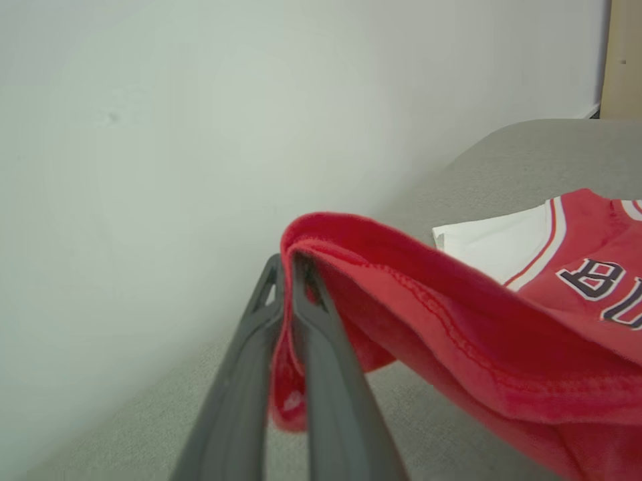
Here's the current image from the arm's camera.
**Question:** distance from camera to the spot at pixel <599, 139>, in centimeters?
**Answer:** 50.5 centimeters

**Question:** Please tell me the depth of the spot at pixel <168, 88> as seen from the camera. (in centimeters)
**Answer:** 37.9 centimeters

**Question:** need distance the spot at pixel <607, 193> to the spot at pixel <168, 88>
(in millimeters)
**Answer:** 517 millimeters

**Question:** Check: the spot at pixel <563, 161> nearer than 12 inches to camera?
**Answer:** no

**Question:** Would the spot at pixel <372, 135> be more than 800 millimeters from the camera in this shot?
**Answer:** no

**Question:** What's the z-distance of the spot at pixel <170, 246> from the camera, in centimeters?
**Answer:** 42.7 centimeters

